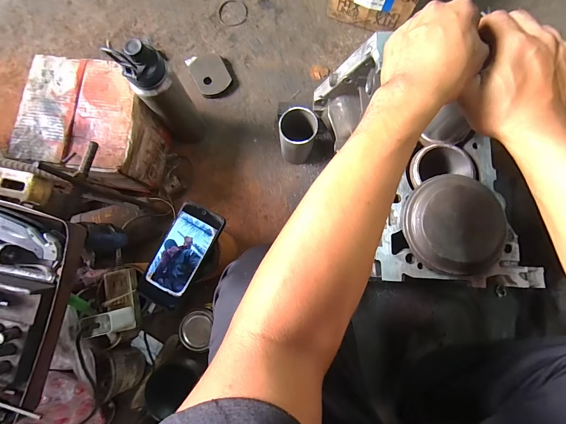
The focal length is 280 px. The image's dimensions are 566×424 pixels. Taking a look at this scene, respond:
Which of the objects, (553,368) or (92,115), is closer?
(553,368)

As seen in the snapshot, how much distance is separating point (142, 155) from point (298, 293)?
0.52 meters

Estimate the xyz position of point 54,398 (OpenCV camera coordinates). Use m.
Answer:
(-0.403, 0.330, 0.501)

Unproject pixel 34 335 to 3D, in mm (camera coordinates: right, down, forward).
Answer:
(-244, 122, 279)

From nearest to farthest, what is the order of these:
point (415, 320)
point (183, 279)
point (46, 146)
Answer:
point (183, 279) < point (46, 146) < point (415, 320)

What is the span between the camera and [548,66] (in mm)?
253

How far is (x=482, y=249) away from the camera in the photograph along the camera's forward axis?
356 mm

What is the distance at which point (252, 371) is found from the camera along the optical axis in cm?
16.0

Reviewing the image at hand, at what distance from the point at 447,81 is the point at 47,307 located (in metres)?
0.42

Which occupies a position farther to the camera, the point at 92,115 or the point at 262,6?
the point at 262,6

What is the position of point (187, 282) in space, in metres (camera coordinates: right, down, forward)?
(-0.152, 0.112, 0.450)

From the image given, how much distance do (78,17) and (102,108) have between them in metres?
0.44

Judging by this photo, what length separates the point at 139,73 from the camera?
45.5 centimetres

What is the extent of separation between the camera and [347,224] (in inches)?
8.15

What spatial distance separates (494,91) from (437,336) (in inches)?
19.39

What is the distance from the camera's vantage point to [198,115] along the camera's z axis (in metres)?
0.63

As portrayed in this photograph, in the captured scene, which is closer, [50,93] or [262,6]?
[50,93]

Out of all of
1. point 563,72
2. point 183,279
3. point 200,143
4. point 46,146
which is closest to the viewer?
point 563,72

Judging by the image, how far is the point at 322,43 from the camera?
2.418 ft

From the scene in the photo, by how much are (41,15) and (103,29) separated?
0.18 m

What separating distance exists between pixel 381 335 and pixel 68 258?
587mm

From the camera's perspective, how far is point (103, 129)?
1.762ft

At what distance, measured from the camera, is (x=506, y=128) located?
0.27m
